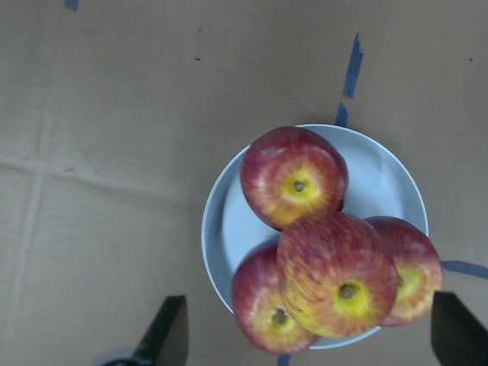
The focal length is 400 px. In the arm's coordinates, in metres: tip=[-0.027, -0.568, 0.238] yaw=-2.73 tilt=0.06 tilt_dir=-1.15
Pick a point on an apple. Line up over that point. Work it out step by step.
Apple: pixel (340, 275)
Where the gripper would land: (299, 252)
Offset right in the image ≈ 0.023 m
Offset up in the image ≈ -0.011 m
Image right, in the arm's axes = (cos(yaw), sin(yaw)) = (cos(-2.73), sin(-2.73)) = (-0.916, -0.400)
Image up, in the arm's axes = (-sin(yaw), cos(yaw)) = (0.400, -0.916)
Move = offset right × image right + offset up × image up = 0.023 × (-0.916, -0.400) + (-0.011) × (0.400, -0.916) = (-0.025, 0.001) m
New position = tip + move = (-0.027, -0.568) + (-0.025, 0.001) = (-0.052, -0.567) m
Length of the move = √((-0.025)² + 0.001²) = 0.025 m
Lined up before the move (within 0.02 m)? 0.025 ≥ 0.02, so no
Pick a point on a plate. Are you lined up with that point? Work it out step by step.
Plate: pixel (379, 178)
Where the gripper would land: (299, 252)
Offset right in the image ≈ 0.074 m
Offset up in the image ≈ 0.033 m
Image right, in the arm's axes = (cos(yaw), sin(yaw)) = (cos(-2.73), sin(-2.73)) = (-0.916, -0.400)
Image up, in the arm's axes = (-sin(yaw), cos(yaw)) = (0.400, -0.916)
Move = offset right × image right + offset up × image up = 0.074 × (-0.916, -0.400) + 0.033 × (0.400, -0.916) = (-0.055, -0.060) m
New position = tip + move = (-0.027, -0.568) + (-0.055, -0.060) = (-0.082, -0.628) m
Length of the move = √((-0.055)² + (-0.060)²) = 0.081 m
Lined up (within 0.02 m)? 0.081 ≥ 0.02, so no
